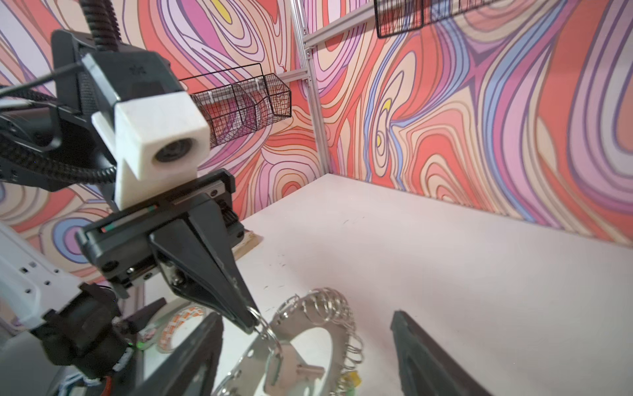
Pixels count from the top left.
**Question:** depth from camera for the spot at (240, 25)
**Answer:** approx. 668 millimetres

**Question:** Compared with the spot at (497, 328), is the spot at (422, 349) farther from the camera? True or false?
**Answer:** false

**Question:** In terms of depth, which comes first from the camera: the spot at (461, 327) or the spot at (397, 336)?
**Answer:** the spot at (397, 336)

**Question:** 890 millimetres — is the spot at (486, 141) closer than that to the camera? True or false?
**Answer:** true

**Question:** How far away does the spot at (476, 339) sit from the point where this was shot?
**Answer:** approx. 302 millimetres

**Question:** The spot at (461, 327) and the spot at (476, 339): distance?
**Answer:** approx. 20 millimetres

**Question:** Estimate the true distance between the spot at (497, 328) and the spot at (397, 336).
**Answer:** approx. 333 millimetres

